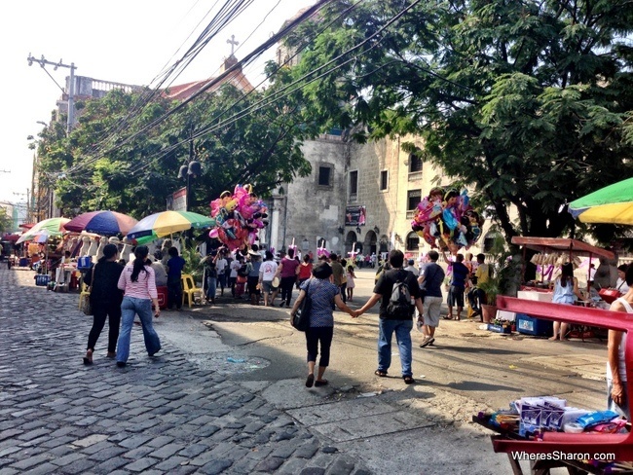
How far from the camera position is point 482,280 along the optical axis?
47.5ft

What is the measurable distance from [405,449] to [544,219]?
432 inches

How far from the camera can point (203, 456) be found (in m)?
5.00

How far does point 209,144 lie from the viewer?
21797 mm

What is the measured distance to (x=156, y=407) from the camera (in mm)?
6355

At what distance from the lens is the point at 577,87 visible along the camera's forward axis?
11375 mm

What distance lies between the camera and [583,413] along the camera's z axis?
3564 millimetres

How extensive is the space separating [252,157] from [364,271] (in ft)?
59.3

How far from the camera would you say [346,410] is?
6.37m

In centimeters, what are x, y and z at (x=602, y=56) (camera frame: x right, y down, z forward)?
(657, -415, 1272)

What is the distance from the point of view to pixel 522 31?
12.1 meters

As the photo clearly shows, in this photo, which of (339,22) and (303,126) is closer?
(339,22)

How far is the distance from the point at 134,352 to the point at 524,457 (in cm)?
745

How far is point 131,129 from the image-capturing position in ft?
90.6

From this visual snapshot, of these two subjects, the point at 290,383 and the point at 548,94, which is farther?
the point at 548,94

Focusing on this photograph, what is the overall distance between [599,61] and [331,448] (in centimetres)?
1100

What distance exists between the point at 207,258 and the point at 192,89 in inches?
1062

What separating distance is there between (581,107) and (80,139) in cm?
2733

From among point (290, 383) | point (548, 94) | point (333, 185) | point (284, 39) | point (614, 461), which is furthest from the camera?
point (333, 185)

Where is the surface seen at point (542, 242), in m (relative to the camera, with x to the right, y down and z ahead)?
(5.13, 0.12, 12.52)

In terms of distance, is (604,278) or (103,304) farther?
(604,278)

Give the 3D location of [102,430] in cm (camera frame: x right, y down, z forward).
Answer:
(-215, 194, 555)

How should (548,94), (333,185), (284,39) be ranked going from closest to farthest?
1. (548,94)
2. (284,39)
3. (333,185)
